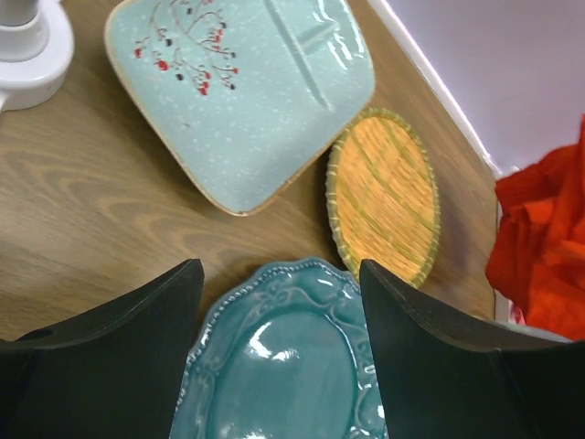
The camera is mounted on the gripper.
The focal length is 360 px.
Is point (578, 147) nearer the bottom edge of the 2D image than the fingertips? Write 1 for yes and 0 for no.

0.

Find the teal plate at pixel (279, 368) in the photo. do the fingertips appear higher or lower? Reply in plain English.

The fingertips are higher in the photo.

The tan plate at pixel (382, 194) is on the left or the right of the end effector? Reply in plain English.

Going by the photo, right.

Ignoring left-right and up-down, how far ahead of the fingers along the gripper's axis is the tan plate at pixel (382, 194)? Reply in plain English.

It's 16.5cm.

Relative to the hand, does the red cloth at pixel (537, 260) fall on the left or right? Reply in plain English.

It's right for the red cloth at pixel (537, 260).

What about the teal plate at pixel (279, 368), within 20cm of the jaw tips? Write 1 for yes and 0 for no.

1

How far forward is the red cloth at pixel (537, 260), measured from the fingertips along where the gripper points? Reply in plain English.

Roughly 10.6cm.

